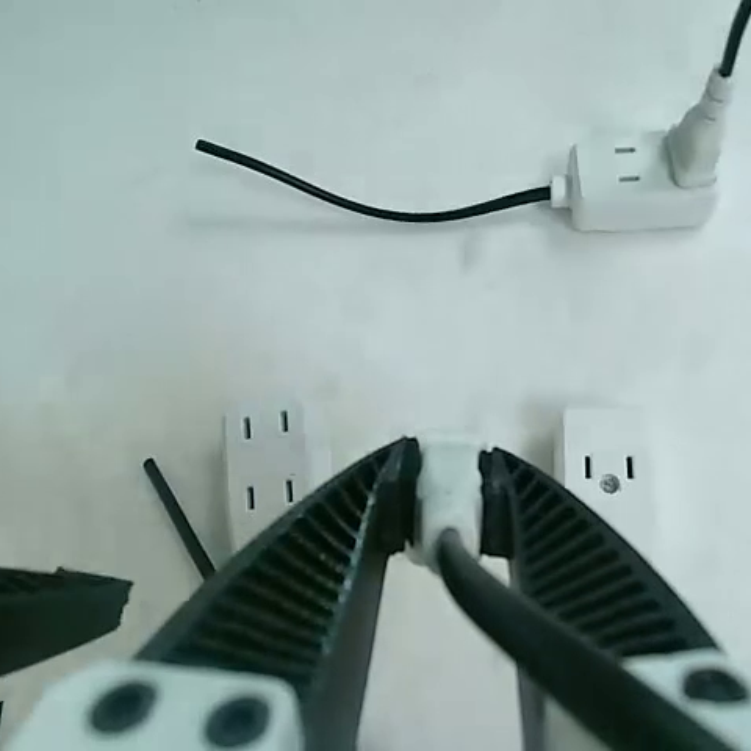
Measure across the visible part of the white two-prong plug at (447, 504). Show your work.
True size ≈ 1.1 cm
Edge pixels: (417, 501), (482, 508)
Size in pixels = √((482 − 417)² + (508 − 501)²) = 65 px
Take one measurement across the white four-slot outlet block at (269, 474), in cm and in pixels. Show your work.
True size ≈ 2.6 cm
Edge pixels: (225, 478), (311, 472)
Size in pixels = √((311 − 225)² + (478 − 472)²) = 86 px
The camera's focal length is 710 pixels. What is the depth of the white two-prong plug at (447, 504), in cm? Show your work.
Depth = focal length × true size / size in pixels = 710 × 1.1 / 65 = 12.0 cm
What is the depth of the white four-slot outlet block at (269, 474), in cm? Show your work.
Depth = focal length × true size / size in pixels = 710 × 2.6 / 86 = 21.5 cm
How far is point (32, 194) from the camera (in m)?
0.296
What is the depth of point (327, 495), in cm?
11.5
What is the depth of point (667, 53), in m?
0.281
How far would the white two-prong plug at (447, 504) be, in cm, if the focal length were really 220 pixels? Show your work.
Depth = focal length × true size / size in pixels = 220 × 1.1 / 65 = 3.7 cm
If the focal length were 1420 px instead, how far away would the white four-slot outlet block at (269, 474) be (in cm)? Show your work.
Depth = focal length × true size / size in pixels = 1420 × 2.6 / 86 = 42.9 cm
